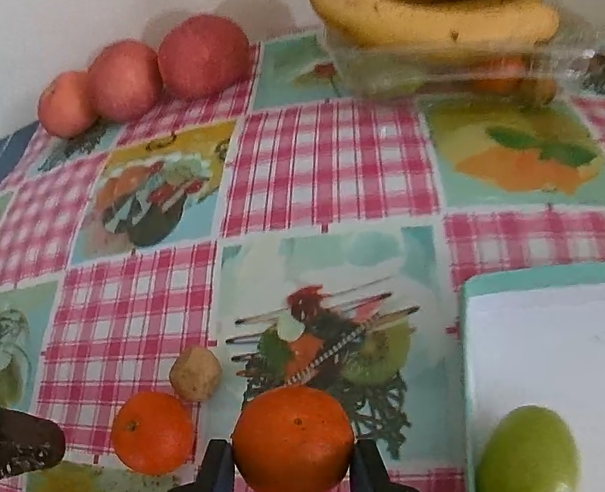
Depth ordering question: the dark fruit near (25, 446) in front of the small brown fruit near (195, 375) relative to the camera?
Yes
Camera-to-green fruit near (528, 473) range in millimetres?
111 mm
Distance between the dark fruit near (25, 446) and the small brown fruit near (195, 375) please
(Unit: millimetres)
83 mm
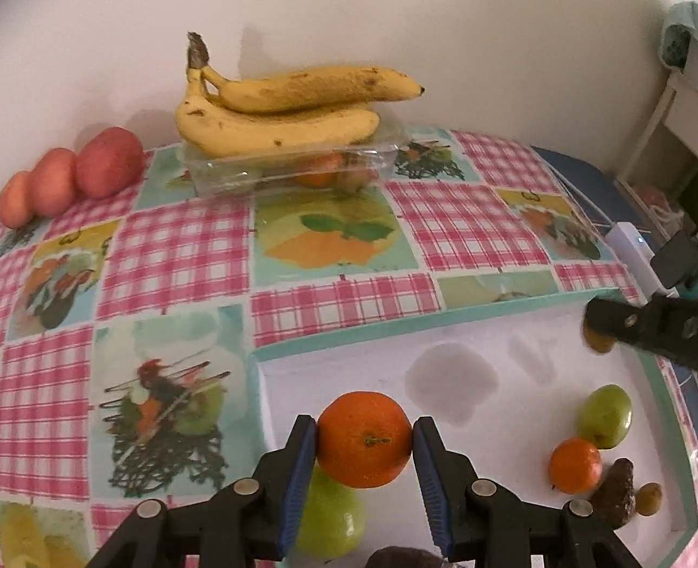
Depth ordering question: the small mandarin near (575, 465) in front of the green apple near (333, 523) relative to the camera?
No
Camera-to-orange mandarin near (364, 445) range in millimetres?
104 mm
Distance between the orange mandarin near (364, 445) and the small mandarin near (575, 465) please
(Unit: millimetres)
132 mm
